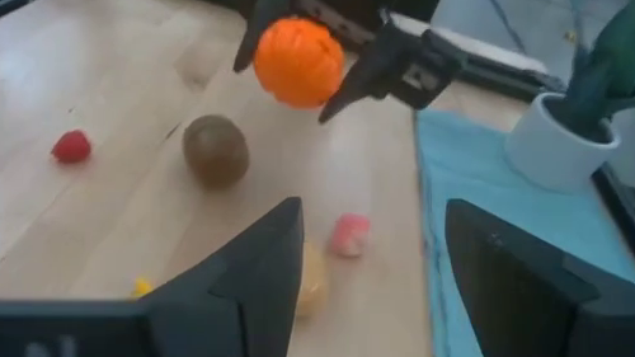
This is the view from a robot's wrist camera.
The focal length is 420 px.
the red berry L/R of the gripper = Left
the red berry approach depth from the jaw tips = 20 centimetres
